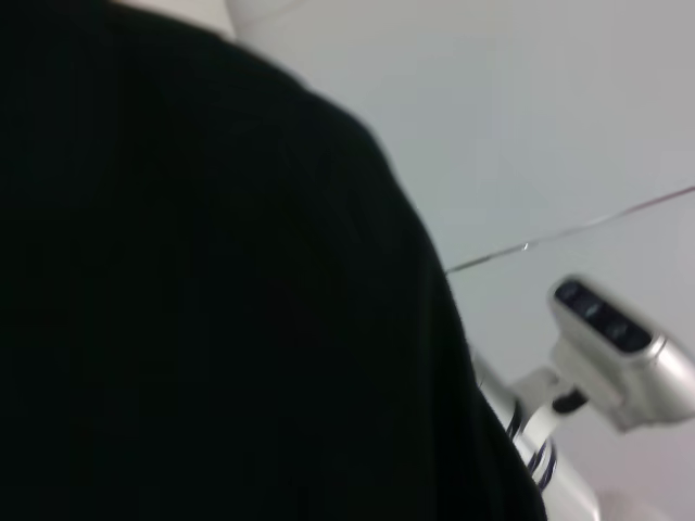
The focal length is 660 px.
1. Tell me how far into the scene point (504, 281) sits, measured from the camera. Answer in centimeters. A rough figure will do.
67 cm
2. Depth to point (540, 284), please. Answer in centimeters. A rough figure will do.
66 cm
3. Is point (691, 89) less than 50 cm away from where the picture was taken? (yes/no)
no
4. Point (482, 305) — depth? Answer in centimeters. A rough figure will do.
67 cm
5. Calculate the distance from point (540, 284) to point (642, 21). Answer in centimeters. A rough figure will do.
27 cm
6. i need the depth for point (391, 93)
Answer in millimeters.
700 mm
